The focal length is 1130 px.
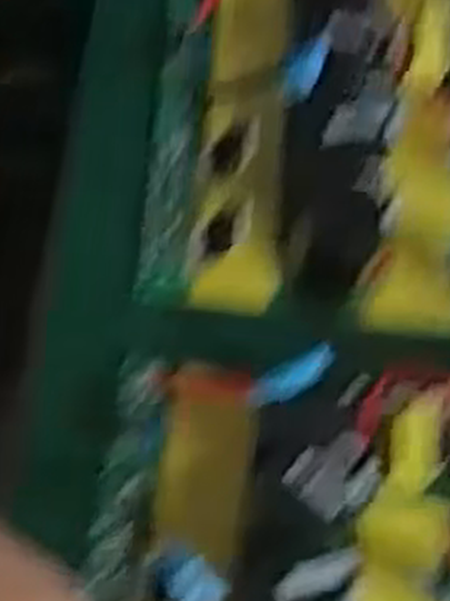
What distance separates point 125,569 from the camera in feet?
1.170

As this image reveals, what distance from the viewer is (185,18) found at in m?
0.423

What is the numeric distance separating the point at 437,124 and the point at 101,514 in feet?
0.608

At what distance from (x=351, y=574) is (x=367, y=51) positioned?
0.169 m

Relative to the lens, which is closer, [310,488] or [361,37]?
[310,488]

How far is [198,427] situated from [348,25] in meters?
0.140

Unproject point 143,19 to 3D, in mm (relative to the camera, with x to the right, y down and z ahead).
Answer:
(-32, -108, 439)

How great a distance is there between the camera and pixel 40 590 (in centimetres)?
29.8

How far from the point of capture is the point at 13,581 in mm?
296

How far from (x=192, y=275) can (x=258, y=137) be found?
0.052 meters

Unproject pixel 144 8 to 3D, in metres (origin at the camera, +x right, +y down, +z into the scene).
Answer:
(-0.031, -0.113, 0.440)

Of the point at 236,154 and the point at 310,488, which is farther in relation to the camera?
the point at 236,154

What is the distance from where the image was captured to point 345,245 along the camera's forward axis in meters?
0.356

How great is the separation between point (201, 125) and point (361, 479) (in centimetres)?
15.2

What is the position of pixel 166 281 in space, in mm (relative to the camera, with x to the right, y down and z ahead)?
(-20, -7, 391)

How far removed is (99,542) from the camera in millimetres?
354

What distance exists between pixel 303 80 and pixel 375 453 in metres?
0.125

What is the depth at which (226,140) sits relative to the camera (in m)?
0.394

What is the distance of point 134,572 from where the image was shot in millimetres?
355

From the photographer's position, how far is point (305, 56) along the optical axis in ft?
1.223
